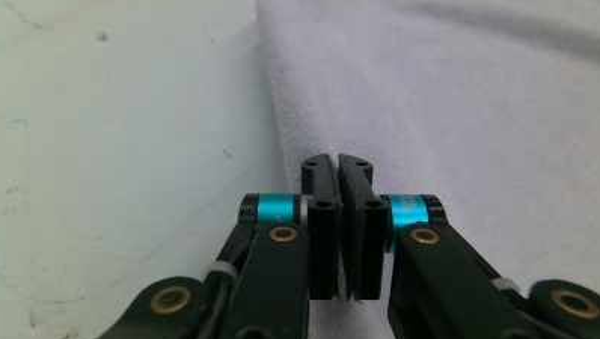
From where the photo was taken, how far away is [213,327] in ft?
0.178

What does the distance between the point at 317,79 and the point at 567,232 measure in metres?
0.126

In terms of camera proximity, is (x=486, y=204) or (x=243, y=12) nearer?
(x=486, y=204)

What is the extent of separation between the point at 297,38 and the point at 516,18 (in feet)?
0.444

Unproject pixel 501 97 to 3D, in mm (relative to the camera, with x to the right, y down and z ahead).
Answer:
(103, -37, 166)

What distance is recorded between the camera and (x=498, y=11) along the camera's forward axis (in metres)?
0.191

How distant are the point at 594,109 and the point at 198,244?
0.664ft

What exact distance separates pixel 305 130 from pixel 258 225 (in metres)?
0.049

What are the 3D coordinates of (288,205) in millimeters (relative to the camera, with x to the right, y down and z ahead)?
(-3, 9, 85)

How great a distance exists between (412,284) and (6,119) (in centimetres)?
18.1

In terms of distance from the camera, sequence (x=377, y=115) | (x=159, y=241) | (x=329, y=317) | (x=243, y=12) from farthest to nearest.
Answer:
(x=243, y=12) → (x=377, y=115) → (x=159, y=241) → (x=329, y=317)

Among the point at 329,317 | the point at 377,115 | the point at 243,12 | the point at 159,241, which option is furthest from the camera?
the point at 243,12

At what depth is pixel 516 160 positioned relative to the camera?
0.148 metres

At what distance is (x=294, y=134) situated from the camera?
0.400 ft

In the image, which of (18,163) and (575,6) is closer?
(18,163)

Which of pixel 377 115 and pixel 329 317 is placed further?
pixel 377 115

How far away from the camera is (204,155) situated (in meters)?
0.143

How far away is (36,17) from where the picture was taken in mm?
178

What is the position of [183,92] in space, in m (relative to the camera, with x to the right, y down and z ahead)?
(-0.057, -0.037, 0.158)

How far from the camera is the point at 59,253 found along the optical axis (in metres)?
0.121

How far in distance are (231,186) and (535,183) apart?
133 millimetres

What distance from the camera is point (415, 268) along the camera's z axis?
64 millimetres

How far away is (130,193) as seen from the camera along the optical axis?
133 millimetres
